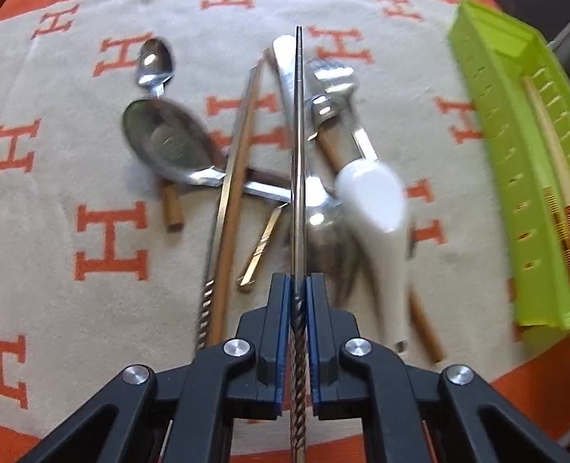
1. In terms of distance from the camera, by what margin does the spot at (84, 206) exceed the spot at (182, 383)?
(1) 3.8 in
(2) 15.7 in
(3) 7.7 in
(1)
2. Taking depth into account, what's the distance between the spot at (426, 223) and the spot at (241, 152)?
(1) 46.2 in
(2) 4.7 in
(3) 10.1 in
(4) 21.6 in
(2)
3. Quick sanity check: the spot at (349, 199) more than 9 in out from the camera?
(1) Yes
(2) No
(2)
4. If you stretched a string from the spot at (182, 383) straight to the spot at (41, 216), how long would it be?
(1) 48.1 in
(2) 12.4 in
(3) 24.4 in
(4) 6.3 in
(4)
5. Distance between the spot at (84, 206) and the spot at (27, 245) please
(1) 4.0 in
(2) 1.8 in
(2)
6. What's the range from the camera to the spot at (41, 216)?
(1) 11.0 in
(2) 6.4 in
(2)
